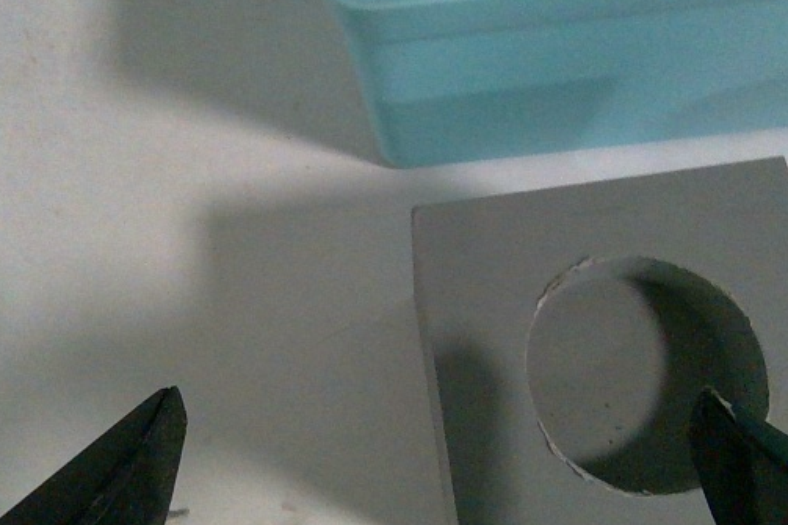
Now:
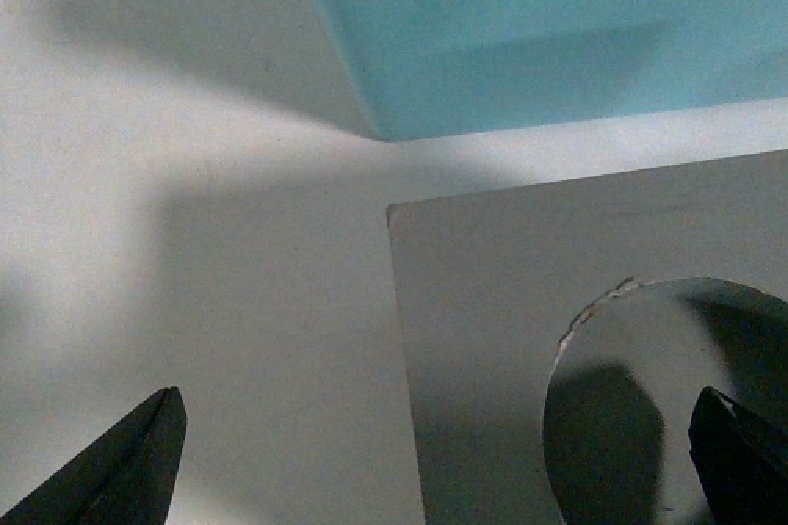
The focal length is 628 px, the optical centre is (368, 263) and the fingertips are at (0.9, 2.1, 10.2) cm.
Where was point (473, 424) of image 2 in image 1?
[477, 365]
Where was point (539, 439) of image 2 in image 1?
[525, 375]
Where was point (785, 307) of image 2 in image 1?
[693, 276]
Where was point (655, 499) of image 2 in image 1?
[608, 421]
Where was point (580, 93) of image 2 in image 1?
[553, 130]
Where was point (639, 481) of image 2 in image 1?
[597, 408]
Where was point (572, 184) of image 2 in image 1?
[545, 192]
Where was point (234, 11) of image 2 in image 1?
[268, 61]
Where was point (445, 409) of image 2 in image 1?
[456, 355]
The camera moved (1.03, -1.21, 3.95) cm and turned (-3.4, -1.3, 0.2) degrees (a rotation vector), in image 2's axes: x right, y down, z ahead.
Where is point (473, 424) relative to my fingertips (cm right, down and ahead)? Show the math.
Match in image 1: (477, 365)
Lens distortion: small
With the camera's turn undone = (477, 365) rotated by (3.4, 1.3, -0.2) degrees = (491, 327)
Shift in y = 327 − 424 = -97 px
Pixels from centre = 327 − 263 = 64 px
Depth = (focal length × move down − pixels from centre × move ahead) ÷ shift = (628 × (-1.21) − 64 × 3.95) ÷ (-97) = (-759.88 − 252.8) ÷ (-97) = -1012.68 ÷ (-97) = 10.4 cm
Right of the camera = (x − centre x) × depth ÷ focal length = (473 − 368) × 10.4 ÷ 628 = 1.7 cm
Down from the camera = (y − centre y) × depth ÷ focal length = (424 − 263) × 10.4 ÷ 628 = 2.7 cm
From the fingertips = (right, down, depth) − fingertips = (1.7, 2.7, 10.4) − (0.9, 2.1, 10.2) = (0.8, 0.6, 0.2) cm
Between the fingers? yes
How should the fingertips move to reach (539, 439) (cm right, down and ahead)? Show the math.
Match in image 1: (525, 375)
Lens distortion: small
With the camera's turn undone = (525, 375) rotated by (3.4, 1.3, -0.2) degrees = (539, 337)
Shift in y = 337 − 439 = -102 px
Pixels from centre = 337 − 263 = 74 px
Depth = (focal length × move down − pixels from centre × move ahead) ÷ shift = (628 × (-1.21) − 74 × 3.95) ÷ (-102) = (-759.88 − 292.3) ÷ (-102) = -1052.18 ÷ (-102) = 10.3 cm
Right of the camera = (x − centre x) × depth ÷ focal length = (539 − 368) × 10.3 ÷ 628 = 2.8 cm
Down from the camera = (y − centre y) × depth ÷ focal length = (439 − 263) × 10.3 ÷ 628 = 2.9 cm
From the fingertips = (right, down, depth) − fingertips = (2.8, 2.9, 10.3) − (0.9, 2.1, 10.2) = (1.9, 0.8, 0.1) cm
Between the fingers? yes
